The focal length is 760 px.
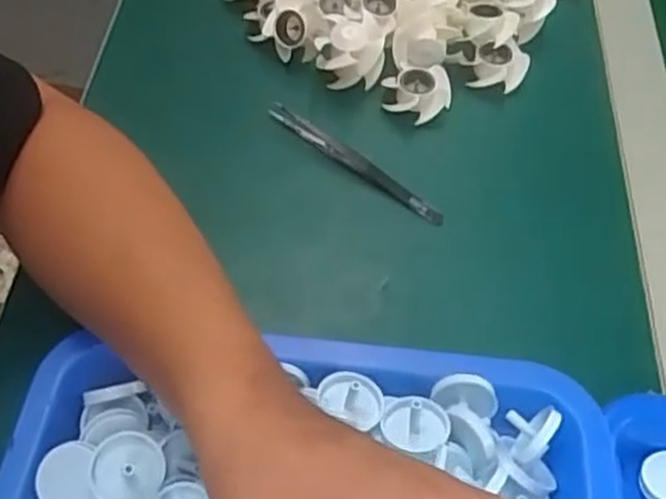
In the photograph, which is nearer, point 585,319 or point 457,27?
point 585,319

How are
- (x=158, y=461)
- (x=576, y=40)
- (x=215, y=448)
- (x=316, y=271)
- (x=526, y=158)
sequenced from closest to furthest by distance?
1. (x=215, y=448)
2. (x=158, y=461)
3. (x=316, y=271)
4. (x=526, y=158)
5. (x=576, y=40)

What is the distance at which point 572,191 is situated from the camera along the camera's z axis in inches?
18.54

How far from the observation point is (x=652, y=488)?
0.352 metres

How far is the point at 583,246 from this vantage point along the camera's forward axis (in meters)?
0.446

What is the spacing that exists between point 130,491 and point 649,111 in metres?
0.598

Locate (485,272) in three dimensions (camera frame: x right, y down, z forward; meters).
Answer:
(0.088, 0.013, 0.438)

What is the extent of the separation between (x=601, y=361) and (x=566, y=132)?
156 millimetres

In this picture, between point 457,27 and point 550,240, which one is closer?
point 550,240

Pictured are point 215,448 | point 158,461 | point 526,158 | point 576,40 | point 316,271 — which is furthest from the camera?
point 576,40

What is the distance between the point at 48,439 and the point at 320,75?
0.937 feet

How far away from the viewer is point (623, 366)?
0.423 metres

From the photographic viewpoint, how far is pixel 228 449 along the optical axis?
0.239 meters

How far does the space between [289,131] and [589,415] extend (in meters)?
0.248

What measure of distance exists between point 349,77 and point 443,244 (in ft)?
0.438

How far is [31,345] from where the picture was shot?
377mm

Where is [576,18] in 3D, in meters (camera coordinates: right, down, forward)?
(0.178, -0.169, 0.550)

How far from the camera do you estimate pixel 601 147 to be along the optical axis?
1.610ft

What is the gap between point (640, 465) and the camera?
1.188ft

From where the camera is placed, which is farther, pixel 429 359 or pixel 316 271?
pixel 316 271

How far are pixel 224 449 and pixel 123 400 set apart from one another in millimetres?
134

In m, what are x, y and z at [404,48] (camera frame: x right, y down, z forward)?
(0.047, -0.131, 0.491)

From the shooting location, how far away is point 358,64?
0.479 meters
